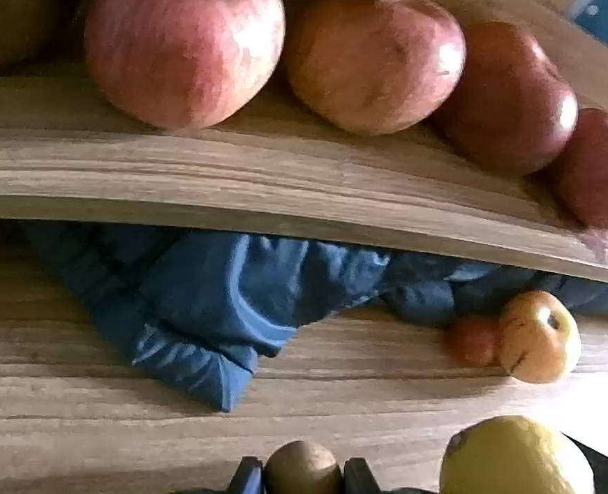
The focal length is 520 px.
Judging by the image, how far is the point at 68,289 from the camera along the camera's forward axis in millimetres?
192

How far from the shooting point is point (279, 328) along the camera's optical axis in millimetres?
199

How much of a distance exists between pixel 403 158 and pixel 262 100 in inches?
2.41

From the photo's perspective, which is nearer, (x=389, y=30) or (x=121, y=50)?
(x=121, y=50)

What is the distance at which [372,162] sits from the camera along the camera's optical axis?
0.199 metres

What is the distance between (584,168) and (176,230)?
0.184 metres

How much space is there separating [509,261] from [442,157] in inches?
2.11

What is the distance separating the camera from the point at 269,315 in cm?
19.3

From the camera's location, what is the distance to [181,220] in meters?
0.161

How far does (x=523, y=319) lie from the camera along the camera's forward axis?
23.3 centimetres

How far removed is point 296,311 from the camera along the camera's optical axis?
198mm

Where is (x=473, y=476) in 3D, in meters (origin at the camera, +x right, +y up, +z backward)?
(0.056, -0.073, -0.150)

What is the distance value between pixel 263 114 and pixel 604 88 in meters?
0.216

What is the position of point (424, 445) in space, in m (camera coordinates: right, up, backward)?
(0.053, -0.085, -0.209)

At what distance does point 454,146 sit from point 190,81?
132 millimetres

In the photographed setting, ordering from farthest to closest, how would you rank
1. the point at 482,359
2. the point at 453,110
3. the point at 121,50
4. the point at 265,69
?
the point at 482,359
the point at 453,110
the point at 265,69
the point at 121,50

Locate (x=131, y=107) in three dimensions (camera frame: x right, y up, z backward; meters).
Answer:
(-0.052, 0.044, -0.148)

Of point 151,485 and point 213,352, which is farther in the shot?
point 213,352

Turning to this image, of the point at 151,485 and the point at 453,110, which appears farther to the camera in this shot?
the point at 453,110

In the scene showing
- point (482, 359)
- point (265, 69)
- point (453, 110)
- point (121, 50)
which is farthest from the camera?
point (482, 359)

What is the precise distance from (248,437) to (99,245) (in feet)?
0.295

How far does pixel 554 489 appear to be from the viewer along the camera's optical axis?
13.5 centimetres

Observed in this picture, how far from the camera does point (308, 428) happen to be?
19.5cm
